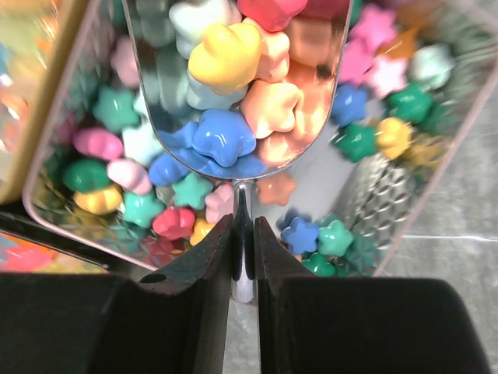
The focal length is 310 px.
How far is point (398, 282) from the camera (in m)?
0.034
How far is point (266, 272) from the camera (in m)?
0.078
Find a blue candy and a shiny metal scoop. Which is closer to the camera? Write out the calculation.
Blue candy: at (350, 101), depth ≈ 16.9 cm
Shiny metal scoop: at (161, 66), depth ≈ 10.0 cm
Compare the depths: 10.0 < 16.9
Closer to the camera: shiny metal scoop
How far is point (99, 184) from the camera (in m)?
0.161
